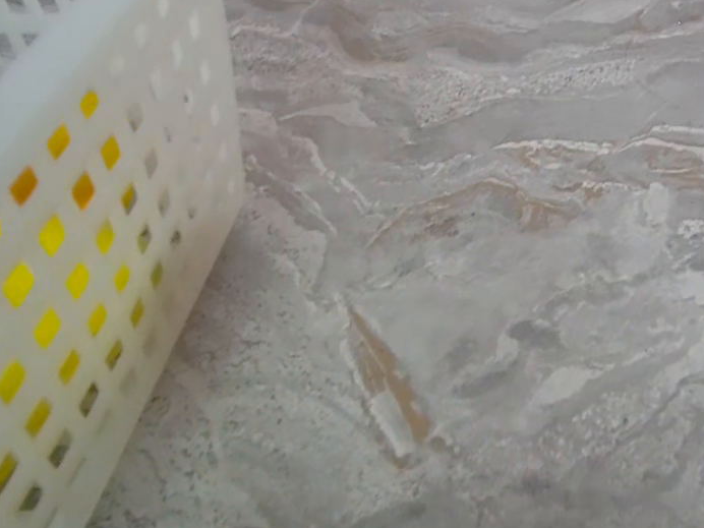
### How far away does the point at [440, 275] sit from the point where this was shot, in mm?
Estimated at 217 mm.

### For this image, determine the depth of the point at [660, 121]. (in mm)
Its depth is about 228 mm.

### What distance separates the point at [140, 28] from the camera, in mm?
168 mm from the camera.

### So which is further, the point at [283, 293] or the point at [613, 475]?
The point at [283, 293] is the farther one.

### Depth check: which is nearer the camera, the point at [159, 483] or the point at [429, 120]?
The nearer one is the point at [159, 483].

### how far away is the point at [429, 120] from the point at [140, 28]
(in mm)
Just about 117 mm.

